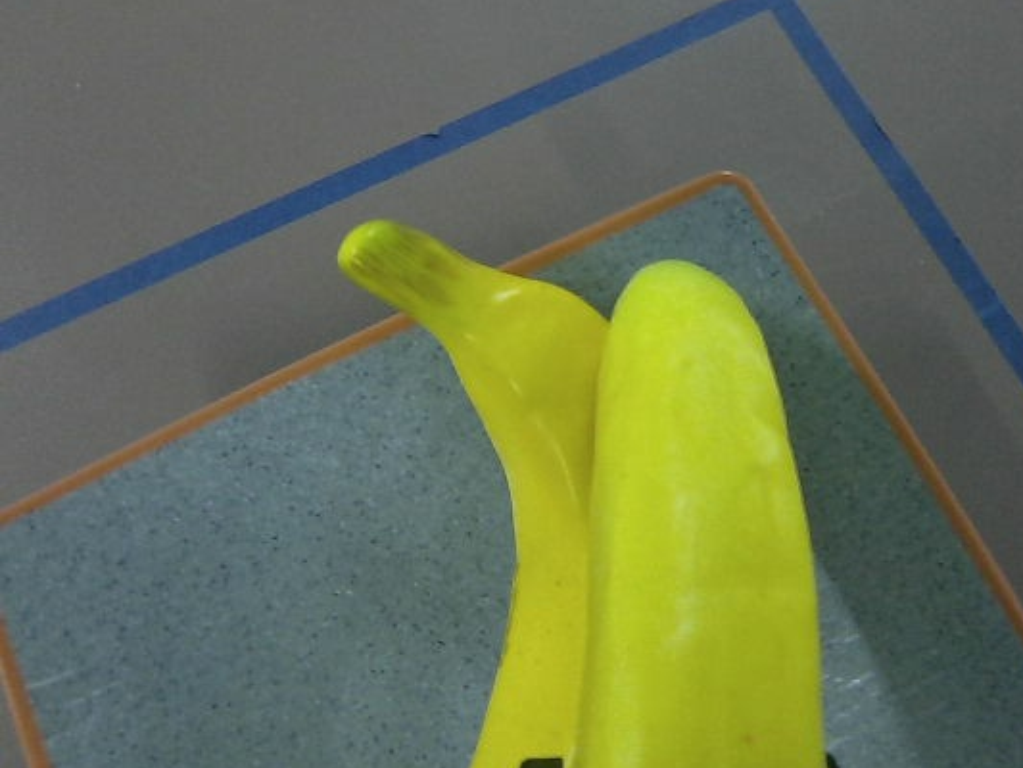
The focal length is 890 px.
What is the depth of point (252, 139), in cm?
30.6
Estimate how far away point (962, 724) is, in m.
0.21
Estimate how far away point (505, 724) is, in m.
0.20
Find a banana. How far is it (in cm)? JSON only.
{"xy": [701, 657], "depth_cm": 13.8}
